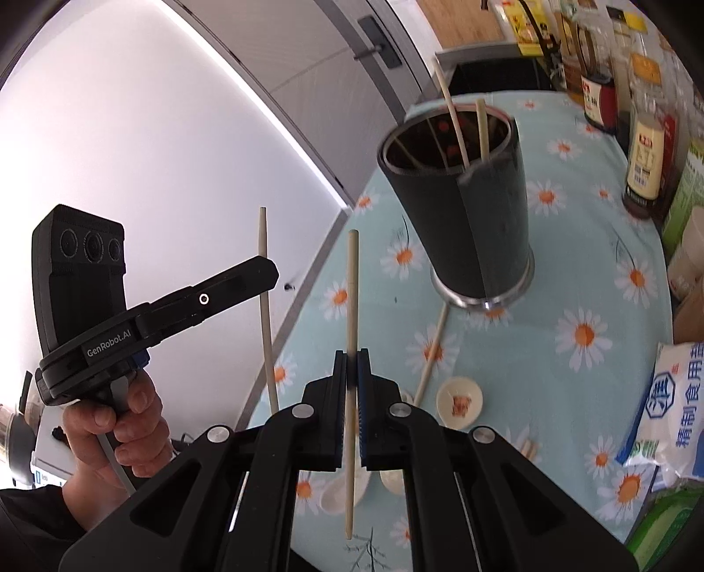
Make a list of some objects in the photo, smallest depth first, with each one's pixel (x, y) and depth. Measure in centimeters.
1. black pot: [471, 224], 16.4 cm
2. small white dish: [393, 480], 19.5 cm
3. small white dish: [332, 498], 19.9 cm
4. small white dish: [459, 401], 21.3 cm

